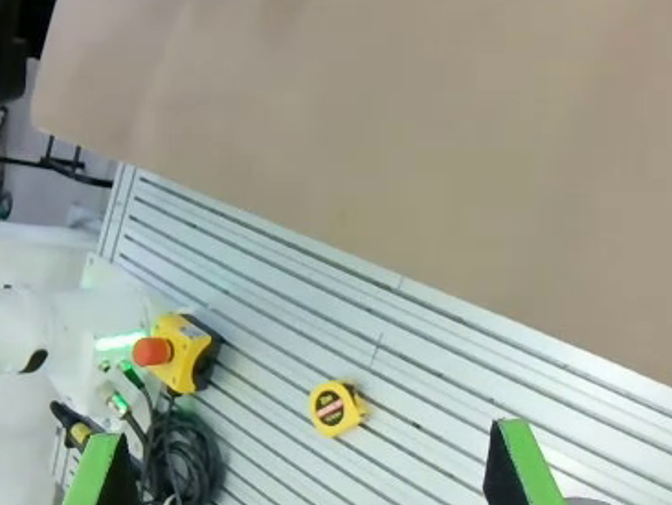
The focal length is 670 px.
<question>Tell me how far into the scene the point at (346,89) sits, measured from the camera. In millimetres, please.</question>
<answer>579 millimetres from the camera.</answer>
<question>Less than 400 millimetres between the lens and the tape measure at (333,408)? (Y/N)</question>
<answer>N</answer>
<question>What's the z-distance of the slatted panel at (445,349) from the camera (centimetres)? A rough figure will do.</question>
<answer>Looks like 66 centimetres.</answer>
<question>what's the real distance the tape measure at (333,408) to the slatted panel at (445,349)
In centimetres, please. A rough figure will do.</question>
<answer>About 14 centimetres apart.</answer>
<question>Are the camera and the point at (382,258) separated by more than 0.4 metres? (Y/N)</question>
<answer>Y</answer>
